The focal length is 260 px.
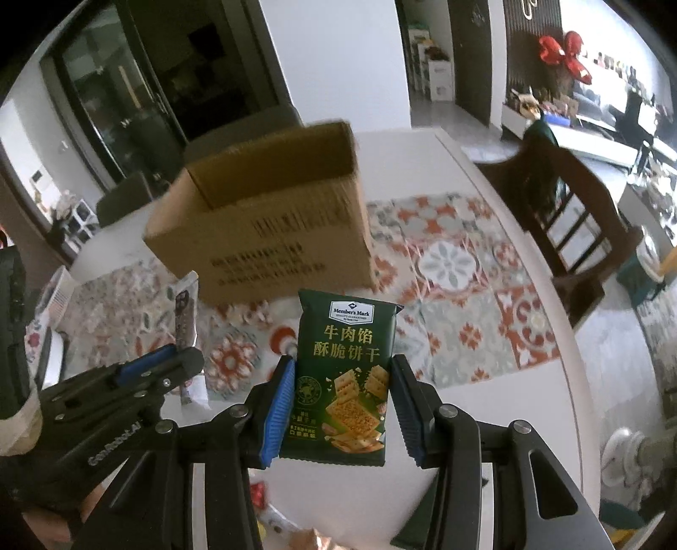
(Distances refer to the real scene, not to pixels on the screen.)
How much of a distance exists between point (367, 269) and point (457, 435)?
216mm

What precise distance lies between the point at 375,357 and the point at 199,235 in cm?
19.4

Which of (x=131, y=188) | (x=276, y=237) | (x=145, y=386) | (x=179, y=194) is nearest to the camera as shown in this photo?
(x=145, y=386)

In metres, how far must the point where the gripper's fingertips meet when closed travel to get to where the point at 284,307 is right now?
0.194

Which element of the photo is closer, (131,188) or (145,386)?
(145,386)

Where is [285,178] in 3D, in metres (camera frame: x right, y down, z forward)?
(-0.075, -0.150, 0.317)

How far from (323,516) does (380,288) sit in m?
0.251

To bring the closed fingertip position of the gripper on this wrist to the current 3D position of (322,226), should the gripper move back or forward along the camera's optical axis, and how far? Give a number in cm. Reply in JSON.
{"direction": "forward", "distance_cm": 8.4}

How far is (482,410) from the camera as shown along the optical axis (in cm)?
20.1

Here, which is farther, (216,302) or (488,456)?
(216,302)

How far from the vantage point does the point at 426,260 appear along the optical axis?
0.307 metres

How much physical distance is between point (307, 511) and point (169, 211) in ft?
1.166

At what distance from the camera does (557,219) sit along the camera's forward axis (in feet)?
1.235

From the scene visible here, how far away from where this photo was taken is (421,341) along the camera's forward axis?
0.832 ft

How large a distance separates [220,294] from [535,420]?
1.245 ft

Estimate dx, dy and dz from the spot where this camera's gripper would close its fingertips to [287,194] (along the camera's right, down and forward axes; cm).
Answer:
(-4.3, -11.0, 5.5)

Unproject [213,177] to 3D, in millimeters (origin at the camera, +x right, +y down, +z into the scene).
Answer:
(-177, -157, 301)

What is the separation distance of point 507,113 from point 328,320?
2455mm

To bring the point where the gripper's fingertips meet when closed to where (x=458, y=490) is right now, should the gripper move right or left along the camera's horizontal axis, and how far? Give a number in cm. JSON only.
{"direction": "right", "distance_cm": 2.7}

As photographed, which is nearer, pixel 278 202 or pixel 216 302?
pixel 278 202

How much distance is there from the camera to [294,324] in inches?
11.52

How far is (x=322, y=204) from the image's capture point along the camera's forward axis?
0.194m

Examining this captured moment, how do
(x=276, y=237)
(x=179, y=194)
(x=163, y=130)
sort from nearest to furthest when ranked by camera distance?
(x=276, y=237) < (x=179, y=194) < (x=163, y=130)

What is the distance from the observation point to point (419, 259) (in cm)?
31.1

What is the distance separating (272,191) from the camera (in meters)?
0.333

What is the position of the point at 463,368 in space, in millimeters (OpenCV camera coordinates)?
(118, 75, 228)

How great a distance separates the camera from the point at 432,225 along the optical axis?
13.30 inches
